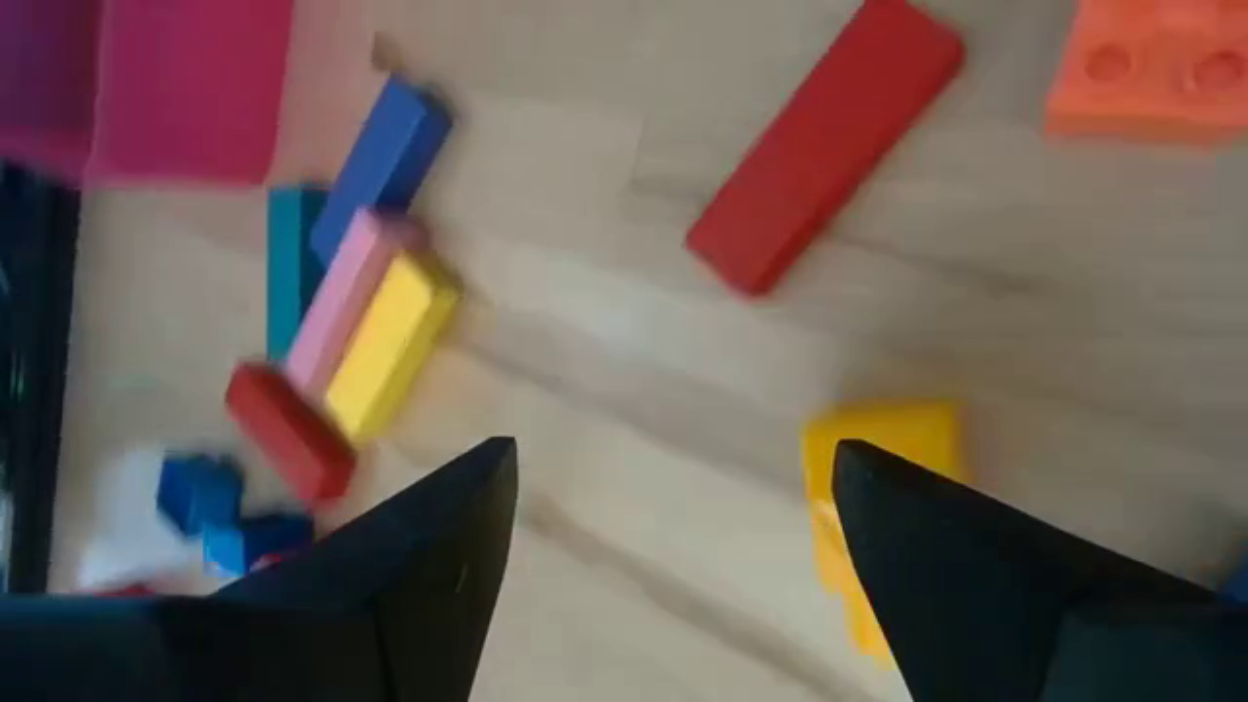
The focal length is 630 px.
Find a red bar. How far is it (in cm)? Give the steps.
Pixel: (890, 65)
Opposite edges: (782, 111), (865, 177)
Span in the image = √((865 − 782)² + (177 − 111)²) = 106 px
True span ≈ 2.7 cm
Distance = focal length × true span / span in the image = 630 × 2.7 / 106 = 16.0 cm
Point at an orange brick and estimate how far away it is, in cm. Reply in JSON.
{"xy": [1151, 84], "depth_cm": 11.6}
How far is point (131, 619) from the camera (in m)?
0.035
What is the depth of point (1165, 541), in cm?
13.4
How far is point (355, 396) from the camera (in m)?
0.247
